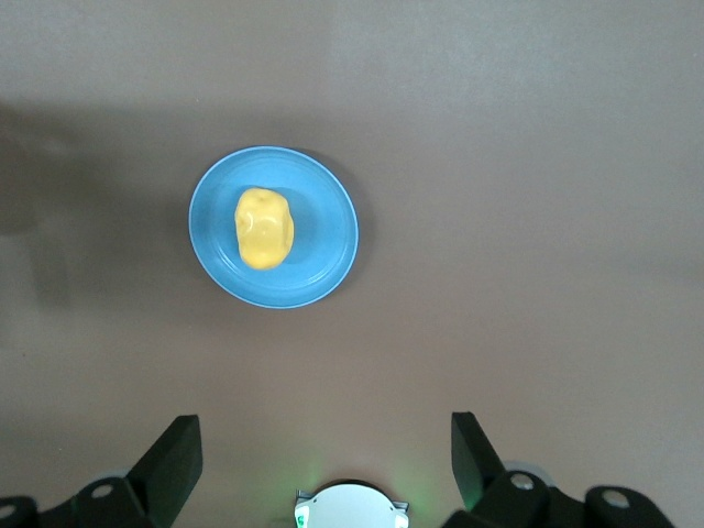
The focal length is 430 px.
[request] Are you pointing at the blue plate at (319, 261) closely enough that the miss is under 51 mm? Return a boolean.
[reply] True
